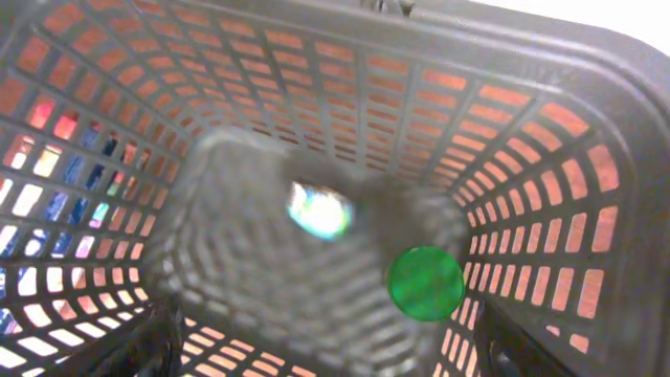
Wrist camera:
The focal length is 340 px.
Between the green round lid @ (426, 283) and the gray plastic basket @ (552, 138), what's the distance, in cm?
16.5 cm.

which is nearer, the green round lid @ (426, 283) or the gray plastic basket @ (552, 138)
The gray plastic basket.

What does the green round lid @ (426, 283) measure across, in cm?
6.9 cm.

